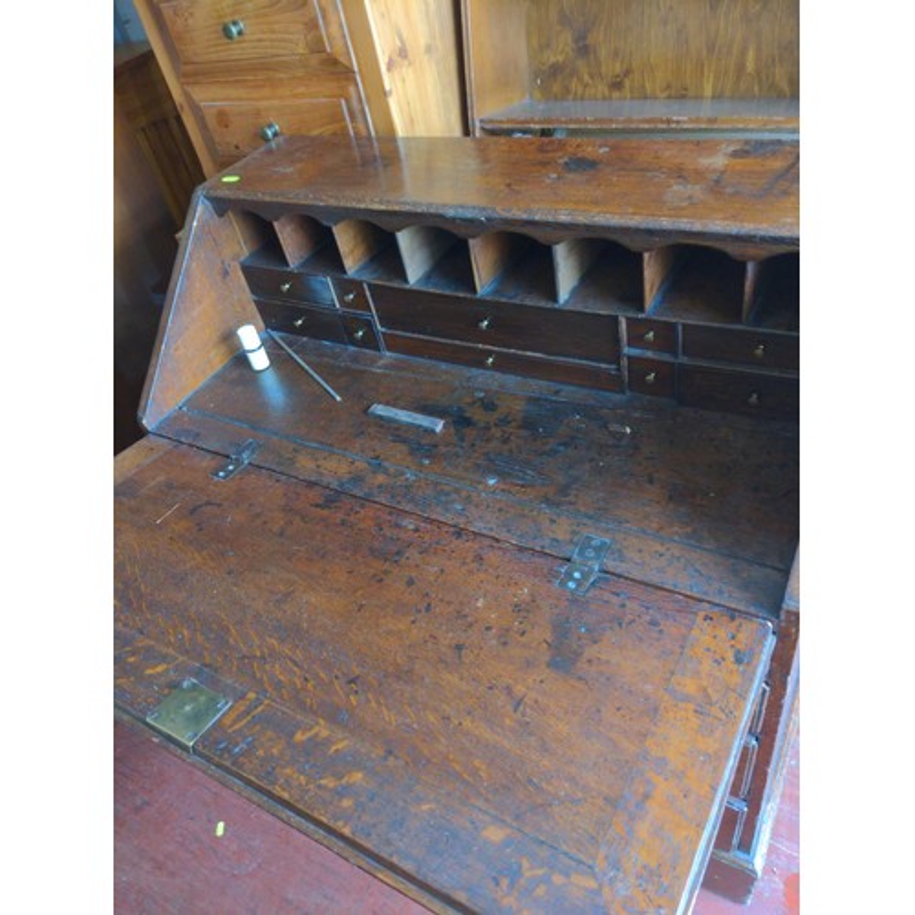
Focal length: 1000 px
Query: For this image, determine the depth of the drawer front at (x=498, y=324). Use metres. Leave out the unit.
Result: 1.304
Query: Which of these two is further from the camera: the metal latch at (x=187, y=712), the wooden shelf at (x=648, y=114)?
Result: wooden shelf
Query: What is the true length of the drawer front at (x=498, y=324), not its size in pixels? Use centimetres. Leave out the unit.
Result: 31.9
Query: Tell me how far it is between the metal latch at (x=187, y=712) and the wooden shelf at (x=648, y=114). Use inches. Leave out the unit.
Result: 43.3
